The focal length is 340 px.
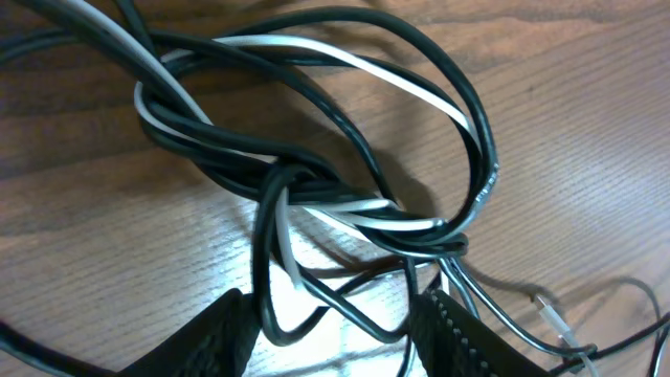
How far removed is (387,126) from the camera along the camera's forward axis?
146 millimetres

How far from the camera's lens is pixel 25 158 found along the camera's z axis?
10.4 cm

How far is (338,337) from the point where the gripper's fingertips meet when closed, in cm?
7.9

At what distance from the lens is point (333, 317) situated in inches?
6.32

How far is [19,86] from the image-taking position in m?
0.099

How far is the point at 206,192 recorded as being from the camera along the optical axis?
0.413ft

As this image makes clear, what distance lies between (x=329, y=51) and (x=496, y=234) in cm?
13.3

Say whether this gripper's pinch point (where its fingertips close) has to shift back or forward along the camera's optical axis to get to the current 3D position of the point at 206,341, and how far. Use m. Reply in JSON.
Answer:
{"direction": "back", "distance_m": 0.026}

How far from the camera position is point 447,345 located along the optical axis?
0.079 metres

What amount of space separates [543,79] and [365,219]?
0.128 metres

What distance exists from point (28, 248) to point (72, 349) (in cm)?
4.1

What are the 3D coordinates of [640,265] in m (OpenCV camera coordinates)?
(0.223, 0.057, 0.248)

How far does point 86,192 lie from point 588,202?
258 mm

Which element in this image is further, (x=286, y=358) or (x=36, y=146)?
(x=286, y=358)

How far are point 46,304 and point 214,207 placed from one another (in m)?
0.064

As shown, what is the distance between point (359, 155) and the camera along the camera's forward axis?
5.69 inches

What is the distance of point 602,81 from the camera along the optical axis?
187 mm

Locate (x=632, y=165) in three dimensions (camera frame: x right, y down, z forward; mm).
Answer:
(189, -15, 216)

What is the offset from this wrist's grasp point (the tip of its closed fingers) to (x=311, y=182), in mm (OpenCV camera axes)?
(-7, -36, 14)

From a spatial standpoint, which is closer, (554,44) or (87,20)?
(87,20)

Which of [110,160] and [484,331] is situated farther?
[110,160]

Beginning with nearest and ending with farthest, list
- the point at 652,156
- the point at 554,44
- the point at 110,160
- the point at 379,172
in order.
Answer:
1. the point at 110,160
2. the point at 379,172
3. the point at 554,44
4. the point at 652,156

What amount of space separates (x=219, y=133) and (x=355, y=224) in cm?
5.5

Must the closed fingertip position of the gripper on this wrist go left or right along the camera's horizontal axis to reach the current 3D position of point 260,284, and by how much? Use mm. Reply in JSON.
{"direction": "left", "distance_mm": 22}

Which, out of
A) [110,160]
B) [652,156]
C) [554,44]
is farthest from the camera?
[652,156]

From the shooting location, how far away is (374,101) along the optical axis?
0.463 feet

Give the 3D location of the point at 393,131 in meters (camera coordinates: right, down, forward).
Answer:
(0.024, -0.025, 0.148)
